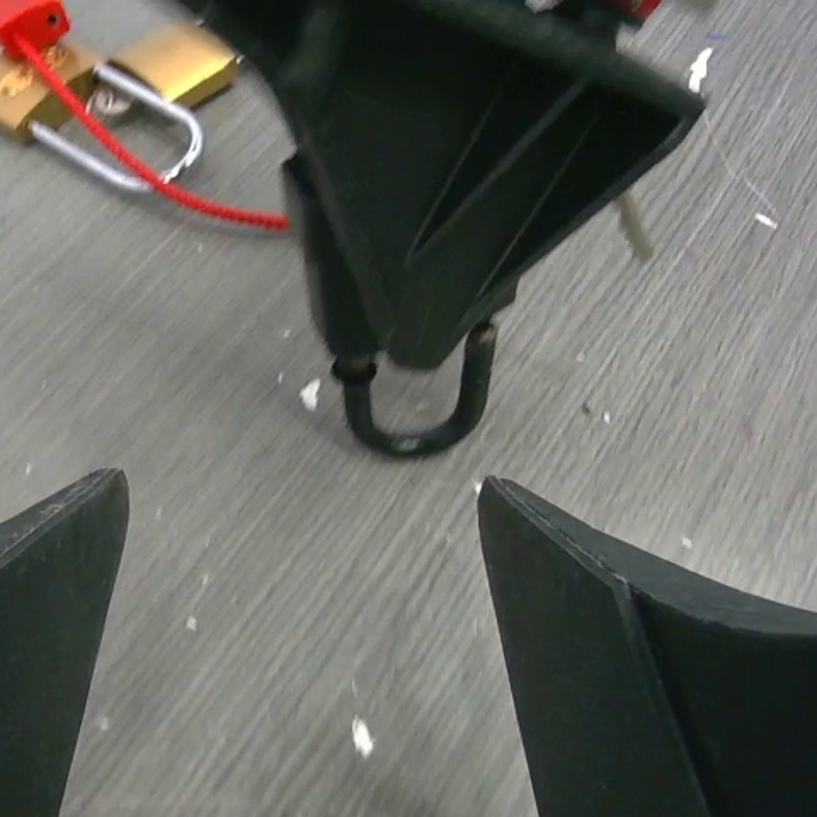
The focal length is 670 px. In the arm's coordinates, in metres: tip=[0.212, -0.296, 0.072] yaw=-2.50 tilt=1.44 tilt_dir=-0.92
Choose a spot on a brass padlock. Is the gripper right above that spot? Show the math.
Brass padlock: pixel (181, 60)
Spot straight below the gripper: (318, 569)
Offset right in the picture: about -0.059 m
Offset up in the picture: about 0.228 m
Picture right, in the arm's axes = (cos(yaw), sin(yaw)) = (cos(-2.50), sin(-2.50)) = (-0.801, -0.598)
Picture up, in the arm's axes = (-sin(yaw), cos(yaw)) = (0.598, -0.801)
Move = offset right * picture right + offset up * picture up = -0.059 * (-0.801, -0.598) + 0.228 * (0.598, -0.801) = (0.184, -0.147) m
Goal = tip + move = (0.212, -0.296) + (0.184, -0.147) = (0.396, -0.443) m
Length of the move = sqrt(0.184^2 + (-0.147)^2) = 0.236 m
Lined up (within 0.02 m)? 0.236 >= 0.02, so no
